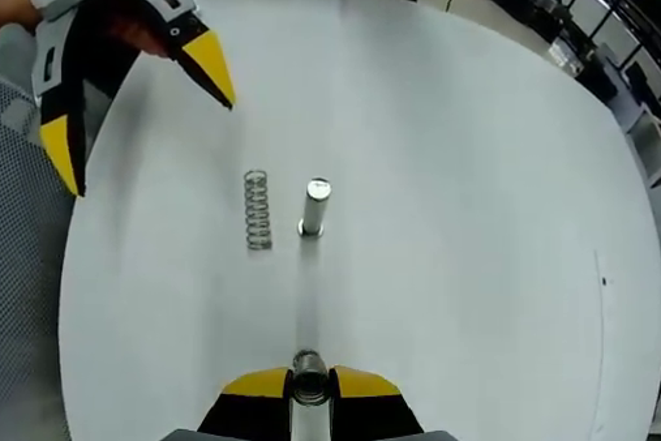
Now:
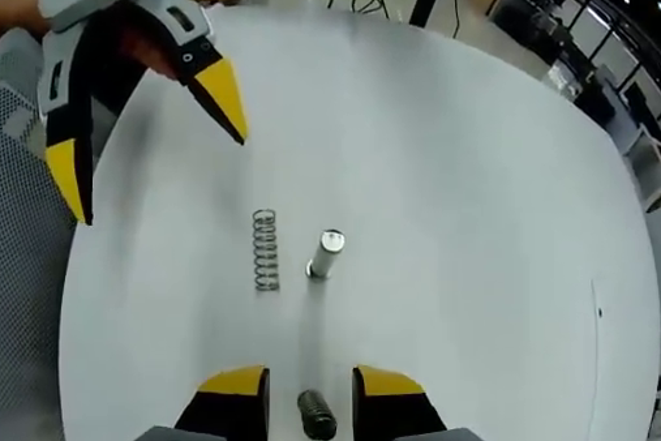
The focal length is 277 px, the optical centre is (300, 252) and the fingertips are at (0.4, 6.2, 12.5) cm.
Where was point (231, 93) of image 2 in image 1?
[218, 60]
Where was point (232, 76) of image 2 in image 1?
[218, 45]
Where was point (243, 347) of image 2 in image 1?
[240, 317]
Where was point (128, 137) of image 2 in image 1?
[122, 118]
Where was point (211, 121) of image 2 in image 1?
[200, 90]
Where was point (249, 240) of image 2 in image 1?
[241, 201]
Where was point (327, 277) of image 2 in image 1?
[320, 234]
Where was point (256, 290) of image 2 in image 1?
[248, 250]
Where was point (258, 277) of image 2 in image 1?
[250, 236]
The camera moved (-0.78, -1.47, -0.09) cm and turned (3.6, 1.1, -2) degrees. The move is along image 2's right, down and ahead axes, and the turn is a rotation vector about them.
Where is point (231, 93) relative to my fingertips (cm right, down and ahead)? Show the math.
Same point in image 1: (218, 60)
Lens distortion: too large to triangulate
Depth by eye ≈ 13.1 cm
Right of the camera ≈ -3.8 cm
Down from the camera ≈ -8.7 cm
Offset = (right, down, depth) - fingertips = (-3.8, -8.7, 13.1) - (0.4, 6.2, 12.5) = (-4.2, -14.9, 0.6) cm
Would the fingertips close on that exact spot? no
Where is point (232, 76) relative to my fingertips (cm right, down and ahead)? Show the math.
Same point in image 1: (218, 45)
Lens distortion: too large to triangulate
Depth by eye ≈ 13.1 cm
Right of the camera ≈ -3.9 cm
Down from the camera ≈ -10.0 cm
Offset = (right, down, depth) - fingertips = (-3.9, -10.0, 13.1) - (0.4, 6.2, 12.5) = (-4.3, -16.2, 0.6) cm
Would the fingertips close on that exact spot? no
